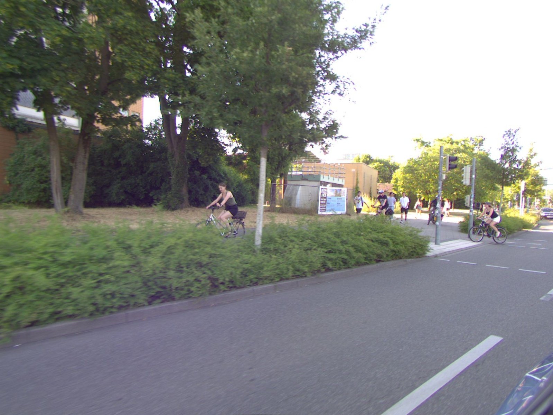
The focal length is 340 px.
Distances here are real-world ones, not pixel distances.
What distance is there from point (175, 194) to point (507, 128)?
18.9m

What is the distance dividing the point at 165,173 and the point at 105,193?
4.05 meters

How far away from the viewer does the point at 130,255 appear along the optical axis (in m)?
4.57

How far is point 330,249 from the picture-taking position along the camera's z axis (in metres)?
7.66

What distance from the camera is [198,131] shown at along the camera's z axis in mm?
12676

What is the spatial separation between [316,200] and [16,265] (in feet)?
66.6

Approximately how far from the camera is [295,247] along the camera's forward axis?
6.55 meters

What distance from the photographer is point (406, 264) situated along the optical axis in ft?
27.9

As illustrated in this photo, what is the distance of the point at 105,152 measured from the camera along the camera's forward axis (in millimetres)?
22247

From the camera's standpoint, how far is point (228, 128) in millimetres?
6631

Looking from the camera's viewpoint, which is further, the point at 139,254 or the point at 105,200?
the point at 105,200

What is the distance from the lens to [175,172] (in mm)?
17967

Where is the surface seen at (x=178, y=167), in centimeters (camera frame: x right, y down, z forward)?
(-523, -207, 1798)

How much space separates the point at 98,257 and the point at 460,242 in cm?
1273

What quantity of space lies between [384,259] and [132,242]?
617 cm

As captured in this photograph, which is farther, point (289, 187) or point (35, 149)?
point (289, 187)

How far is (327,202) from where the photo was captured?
22.2 metres

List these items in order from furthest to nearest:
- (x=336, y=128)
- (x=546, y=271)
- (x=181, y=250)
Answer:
(x=546, y=271)
(x=336, y=128)
(x=181, y=250)

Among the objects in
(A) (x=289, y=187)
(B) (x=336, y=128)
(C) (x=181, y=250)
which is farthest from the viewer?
(A) (x=289, y=187)

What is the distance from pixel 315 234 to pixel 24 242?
17.5 ft

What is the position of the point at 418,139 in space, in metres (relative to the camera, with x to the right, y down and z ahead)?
(22.63, -10.36, 55.63)

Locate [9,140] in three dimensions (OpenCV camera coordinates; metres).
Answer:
(-15.16, -3.65, 18.79)

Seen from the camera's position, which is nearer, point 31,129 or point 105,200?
point 31,129
